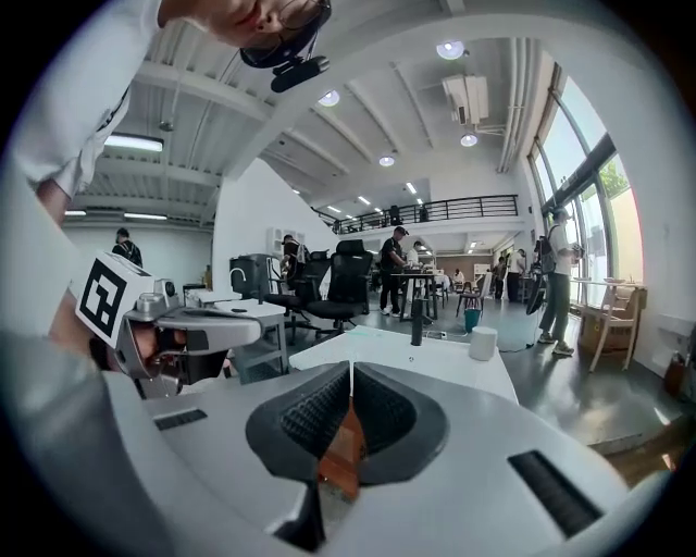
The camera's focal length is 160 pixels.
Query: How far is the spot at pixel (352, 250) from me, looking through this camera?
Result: Roughly 80.8 in
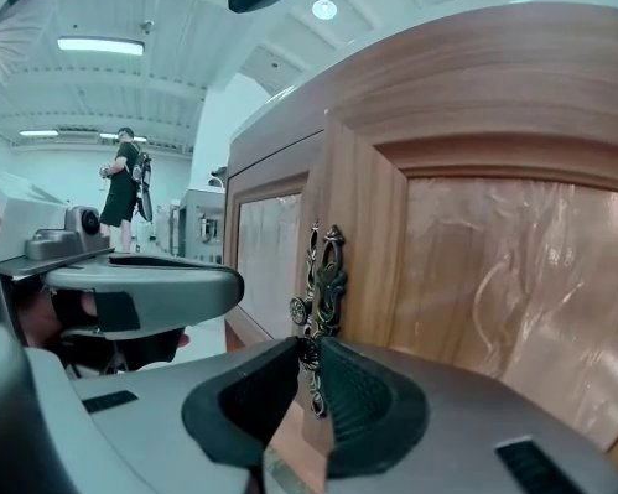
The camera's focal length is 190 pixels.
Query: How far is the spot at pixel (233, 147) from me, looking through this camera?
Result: Roughly 12.9 in
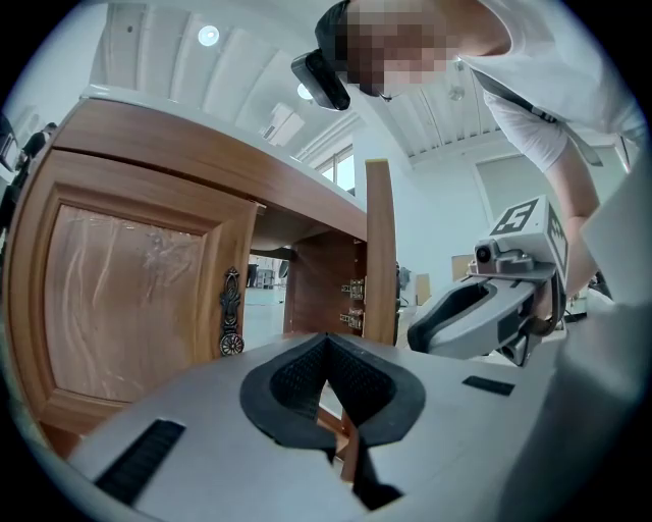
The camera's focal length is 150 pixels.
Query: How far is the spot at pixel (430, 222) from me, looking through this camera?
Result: Roughly 96.0 in
